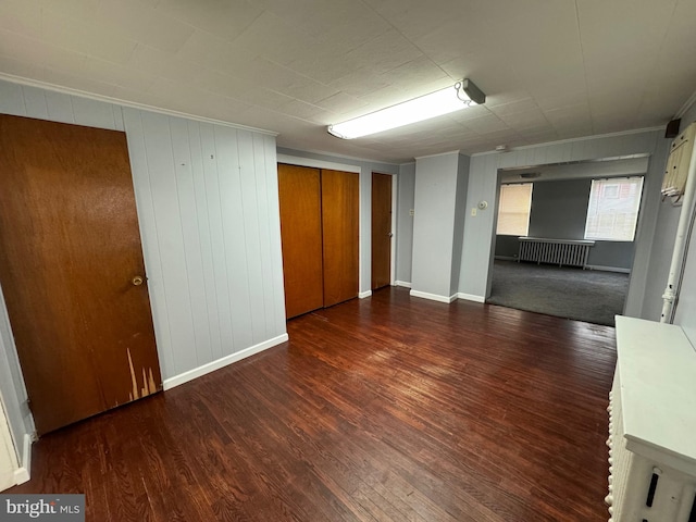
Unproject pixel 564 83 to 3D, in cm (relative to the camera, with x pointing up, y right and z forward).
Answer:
(115, 140, 175)

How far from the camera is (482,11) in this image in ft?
3.60

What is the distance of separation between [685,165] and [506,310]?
259 centimetres

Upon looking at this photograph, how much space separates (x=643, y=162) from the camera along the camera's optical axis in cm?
550

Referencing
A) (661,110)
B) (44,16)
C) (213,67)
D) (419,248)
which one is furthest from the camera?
(419,248)

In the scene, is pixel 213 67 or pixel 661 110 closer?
pixel 213 67

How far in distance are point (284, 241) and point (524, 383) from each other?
9.76 feet

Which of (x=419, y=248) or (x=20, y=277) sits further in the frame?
(x=419, y=248)

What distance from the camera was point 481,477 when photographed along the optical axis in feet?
5.03

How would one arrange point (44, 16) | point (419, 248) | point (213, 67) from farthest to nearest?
point (419, 248), point (213, 67), point (44, 16)

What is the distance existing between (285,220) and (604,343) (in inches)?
157

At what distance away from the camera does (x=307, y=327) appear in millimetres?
3582

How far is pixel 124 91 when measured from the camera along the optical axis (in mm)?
1787

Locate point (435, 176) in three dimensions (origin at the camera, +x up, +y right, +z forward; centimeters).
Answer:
(132, 137, 426)

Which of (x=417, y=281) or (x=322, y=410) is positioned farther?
(x=417, y=281)

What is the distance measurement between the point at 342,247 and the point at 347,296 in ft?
2.83

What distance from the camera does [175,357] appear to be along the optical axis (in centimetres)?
238

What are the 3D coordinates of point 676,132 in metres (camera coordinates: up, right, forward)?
(1.18, 3.02, 2.50)

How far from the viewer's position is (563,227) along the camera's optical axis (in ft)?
22.7

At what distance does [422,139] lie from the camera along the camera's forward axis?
3146 millimetres

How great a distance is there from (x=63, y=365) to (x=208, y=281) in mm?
1070

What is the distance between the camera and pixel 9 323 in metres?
1.69

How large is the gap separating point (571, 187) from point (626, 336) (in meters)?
6.95
